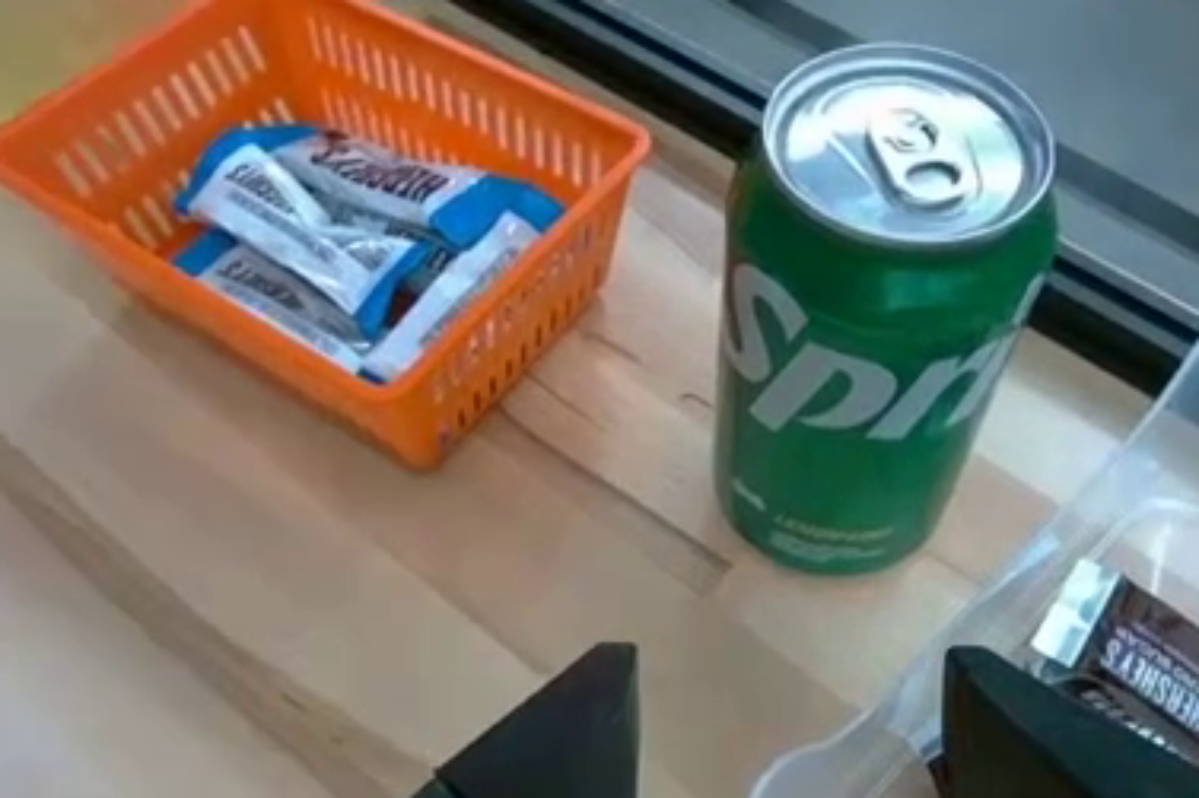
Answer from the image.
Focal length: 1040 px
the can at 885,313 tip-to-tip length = 0.123m
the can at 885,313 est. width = 0.060m
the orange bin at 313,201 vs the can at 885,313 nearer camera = The can
